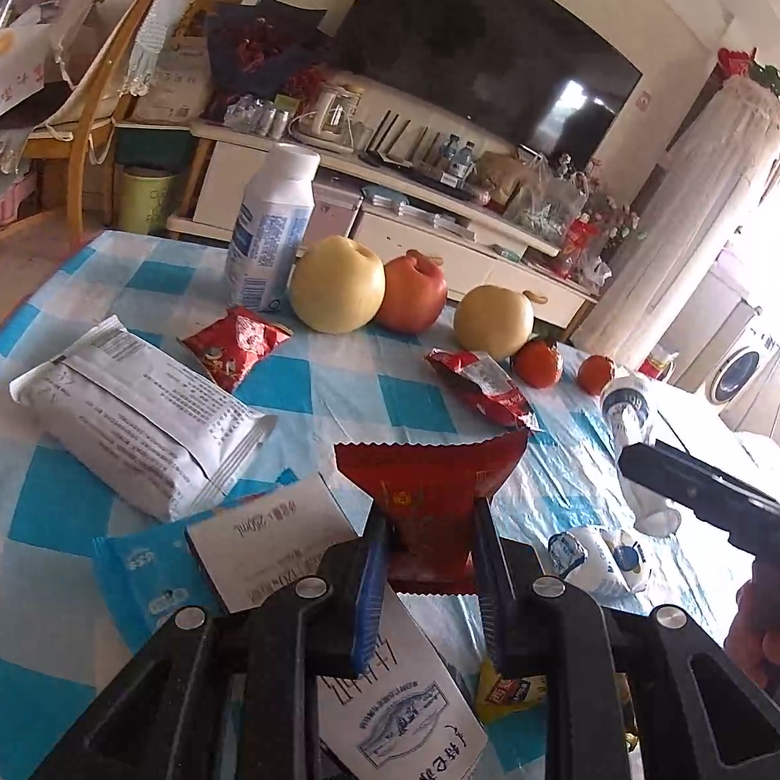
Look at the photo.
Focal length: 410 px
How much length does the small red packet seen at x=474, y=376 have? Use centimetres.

9.4 centimetres

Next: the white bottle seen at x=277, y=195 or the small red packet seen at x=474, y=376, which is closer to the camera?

The white bottle

